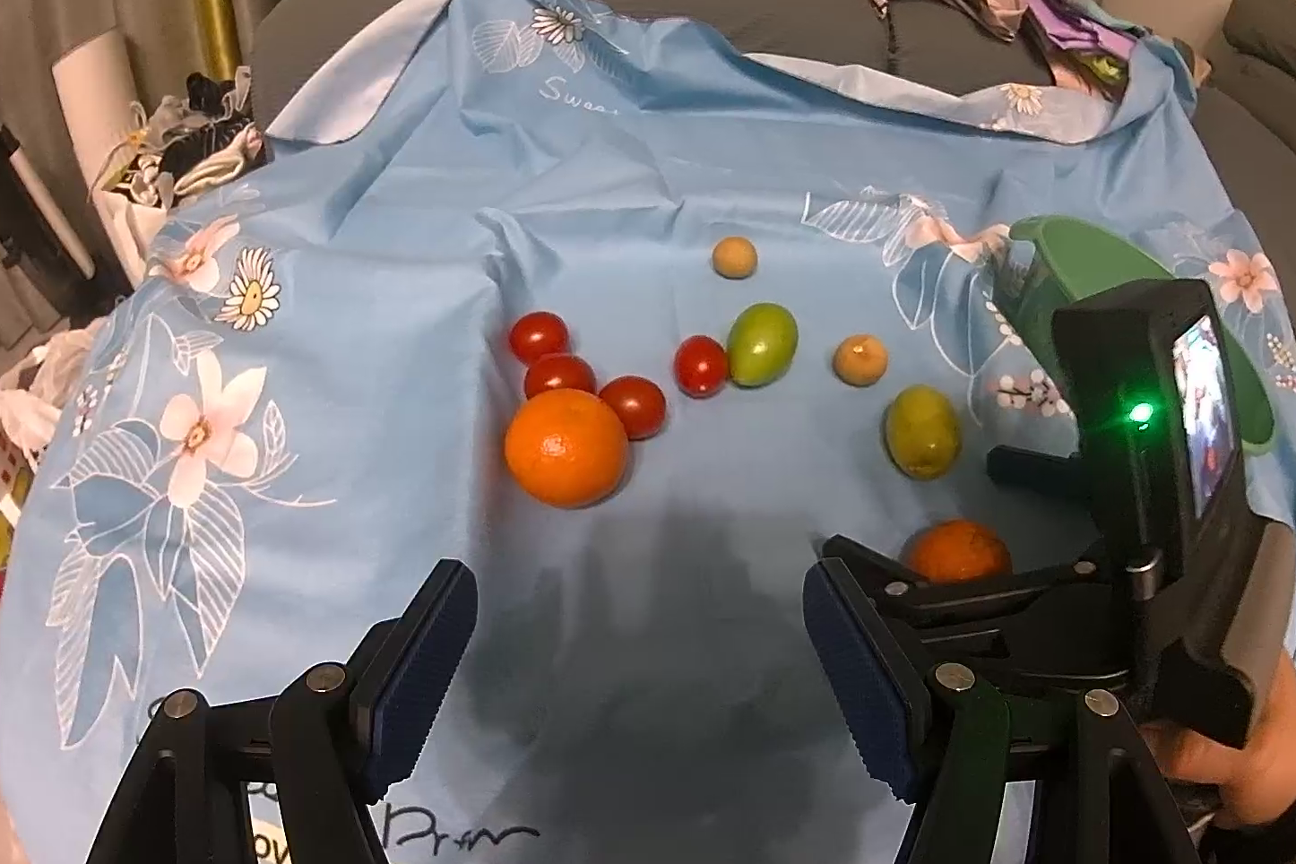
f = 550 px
Which way, closer to the camera or farther from it, must the green bowl at 1078,261 be carried to arrive at the smaller orange at 954,552? Answer: Closer.
Going by the photo, to move the green bowl at 1078,261 to where the green tomato at 764,334 is, would you go right or left? Answer: Left.
Is the green bowl at 1078,261 supposed to come closer to the camera or go farther from the camera to get to the large orange at 565,447? Answer: Closer.
Which way, closer to the camera or farther from it, must the smaller orange at 954,552 be carried to arrive at the green tomato at 764,334? Answer: Farther.
To get to the green bowl at 1078,261, does the smaller orange at 954,552 need to travel up or down in the frame? Answer: Up.
Keeping the green bowl at 1078,261 where it is, which way must the light blue flowered cloth at 640,783 be moved to reach it, right or left? Answer: Right.
Horizontal direction for moving the green bowl at 1078,261 to the large orange at 565,447? (left/right) Answer: Left.
